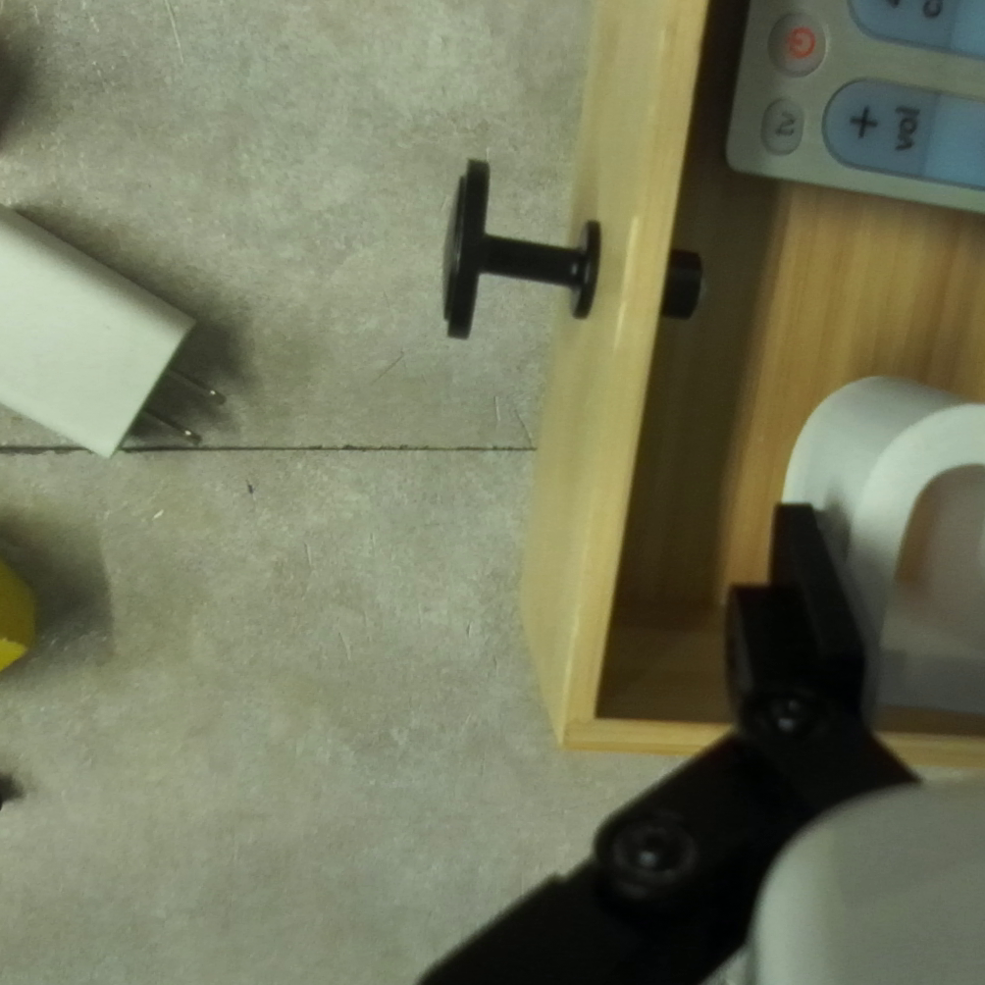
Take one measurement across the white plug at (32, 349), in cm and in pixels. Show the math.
Actual size ≈ 4.0 cm
Edge pixels: (2, 403), (86, 255)
Size in pixels = √((86 − 2)² + (403 − 255)²) = 170 px
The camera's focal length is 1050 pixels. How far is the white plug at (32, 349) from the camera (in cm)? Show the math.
Distance = focal length × actual size ÷ size in pixels = 1050 × 4.0 ÷ 170 = 24.7 cm
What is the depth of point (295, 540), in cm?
30.1
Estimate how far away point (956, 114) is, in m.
0.200
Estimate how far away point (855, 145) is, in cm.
20.0
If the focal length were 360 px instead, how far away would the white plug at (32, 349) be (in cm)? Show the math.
Distance = focal length × actual size ÷ size in pixels = 360 × 4.0 ÷ 170 = 8.5 cm
